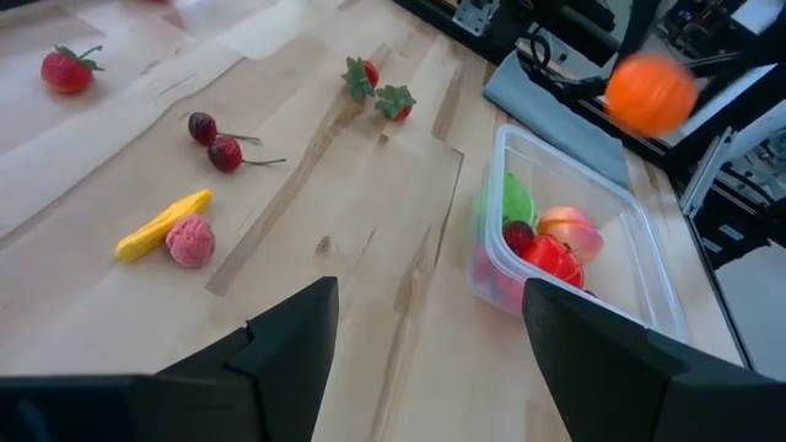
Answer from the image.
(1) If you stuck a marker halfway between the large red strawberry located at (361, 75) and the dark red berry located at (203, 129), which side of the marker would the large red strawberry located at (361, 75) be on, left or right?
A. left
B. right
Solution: B
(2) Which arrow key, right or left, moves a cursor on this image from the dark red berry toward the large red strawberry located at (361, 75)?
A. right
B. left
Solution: A
